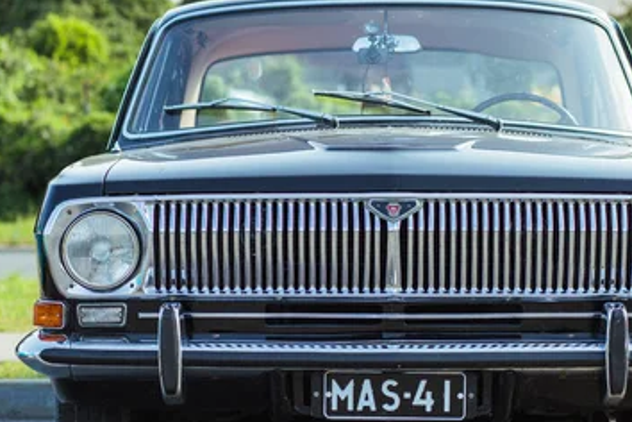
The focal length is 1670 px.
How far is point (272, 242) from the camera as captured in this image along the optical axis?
4901 millimetres

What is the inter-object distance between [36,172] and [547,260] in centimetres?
2669

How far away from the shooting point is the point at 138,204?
496 centimetres

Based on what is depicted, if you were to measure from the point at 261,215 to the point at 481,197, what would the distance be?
2.12 feet

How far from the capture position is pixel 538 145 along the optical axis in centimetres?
539

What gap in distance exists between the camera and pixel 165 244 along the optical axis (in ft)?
16.2

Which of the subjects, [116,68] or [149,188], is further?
[116,68]

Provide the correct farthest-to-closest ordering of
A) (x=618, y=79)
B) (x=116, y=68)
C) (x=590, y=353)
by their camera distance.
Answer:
(x=116, y=68)
(x=618, y=79)
(x=590, y=353)

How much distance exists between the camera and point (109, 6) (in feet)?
177

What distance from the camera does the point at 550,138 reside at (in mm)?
5702

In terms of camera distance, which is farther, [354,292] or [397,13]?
[397,13]

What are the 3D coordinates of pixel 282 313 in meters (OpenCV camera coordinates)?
(-0.10, 0.30, 4.90)

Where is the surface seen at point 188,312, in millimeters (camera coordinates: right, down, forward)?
(-373, 295, 4897)

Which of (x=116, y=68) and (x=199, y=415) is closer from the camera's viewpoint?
(x=199, y=415)

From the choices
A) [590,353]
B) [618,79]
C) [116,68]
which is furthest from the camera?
[116,68]

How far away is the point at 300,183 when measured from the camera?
4908 mm

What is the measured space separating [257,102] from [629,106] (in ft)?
4.49

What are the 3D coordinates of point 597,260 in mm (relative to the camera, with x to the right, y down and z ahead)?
(822, 144, 4881)

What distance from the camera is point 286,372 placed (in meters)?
4.87

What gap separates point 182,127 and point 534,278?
172 centimetres

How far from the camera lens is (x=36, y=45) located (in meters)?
44.0

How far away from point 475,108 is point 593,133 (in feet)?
1.50

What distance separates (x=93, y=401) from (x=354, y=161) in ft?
3.49
